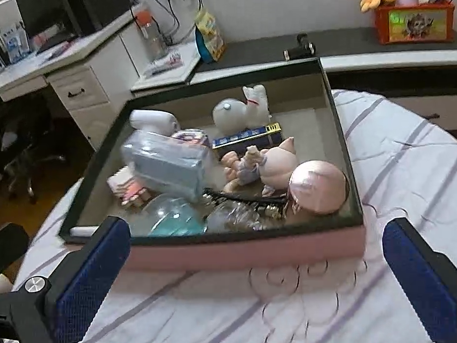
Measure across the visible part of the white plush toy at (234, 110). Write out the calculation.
Actual span ~ 6.6 cm
Edge pixels: (212, 117), (267, 102)
Apparent span = sqrt((267 - 212)**2 + (117 - 102)**2) = 57 px
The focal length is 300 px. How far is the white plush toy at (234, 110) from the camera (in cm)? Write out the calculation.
Depth = focal length * actual span / apparent span = 300 * 6.6 / 57 = 34.7 cm
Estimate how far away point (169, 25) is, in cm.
145.0
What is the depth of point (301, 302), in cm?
20.6
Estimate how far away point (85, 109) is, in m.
1.213
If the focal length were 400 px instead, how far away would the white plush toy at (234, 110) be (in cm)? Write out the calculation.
Depth = focal length * actual span / apparent span = 400 * 6.6 / 57 = 46.3 cm
